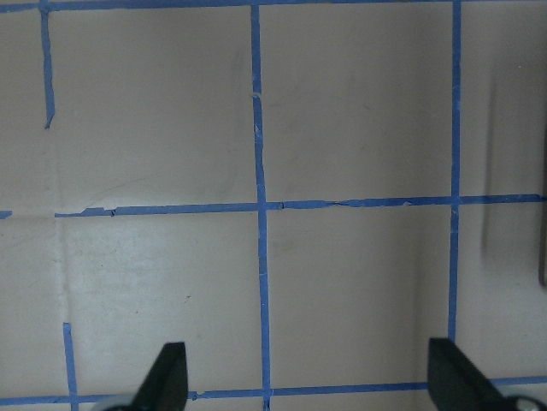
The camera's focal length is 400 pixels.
* **depth at point x=43, y=148:** 47 cm
* **point x=141, y=216 depth:** 48 cm
* **camera depth of point x=168, y=296:** 49 cm
* **distance from camera to point x=366, y=163:** 48 cm
* **camera depth of point x=2, y=303:** 49 cm
